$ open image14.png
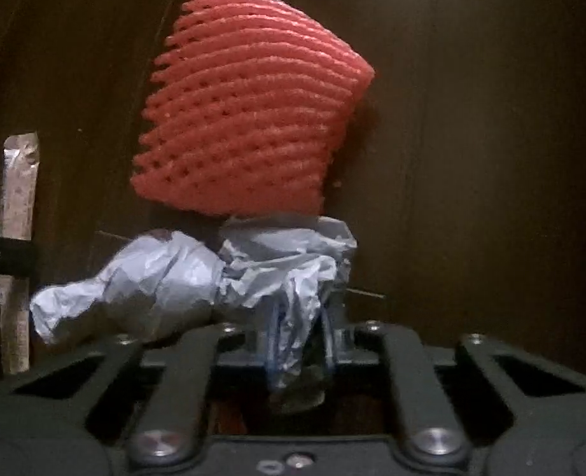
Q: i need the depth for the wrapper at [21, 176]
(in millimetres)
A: It's about 228 millimetres away.
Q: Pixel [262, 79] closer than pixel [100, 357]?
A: no
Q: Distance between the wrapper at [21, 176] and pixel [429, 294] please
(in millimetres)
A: Looks like 212 millimetres.
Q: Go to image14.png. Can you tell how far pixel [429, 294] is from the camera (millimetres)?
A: Its depth is about 185 millimetres.
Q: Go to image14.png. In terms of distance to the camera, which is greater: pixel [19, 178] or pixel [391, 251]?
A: pixel [19, 178]
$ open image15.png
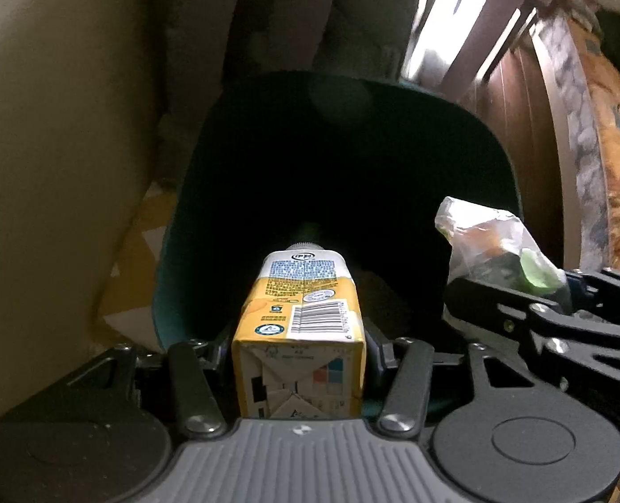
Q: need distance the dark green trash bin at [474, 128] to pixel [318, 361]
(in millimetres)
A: I'd say 215 millimetres.
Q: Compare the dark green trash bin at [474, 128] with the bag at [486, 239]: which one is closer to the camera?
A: That's the bag.
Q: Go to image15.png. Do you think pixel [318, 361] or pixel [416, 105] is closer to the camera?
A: Pixel [318, 361] is nearer.
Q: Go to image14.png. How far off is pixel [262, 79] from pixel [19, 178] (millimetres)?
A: 153 millimetres or so.
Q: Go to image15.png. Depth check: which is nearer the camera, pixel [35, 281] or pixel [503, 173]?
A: Pixel [503, 173], it seems.
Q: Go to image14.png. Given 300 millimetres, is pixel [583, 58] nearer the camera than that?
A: yes
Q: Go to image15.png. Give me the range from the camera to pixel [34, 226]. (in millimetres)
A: 281 millimetres, roughly.
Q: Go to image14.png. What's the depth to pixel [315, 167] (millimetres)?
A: Roughly 170 millimetres from the viewpoint.
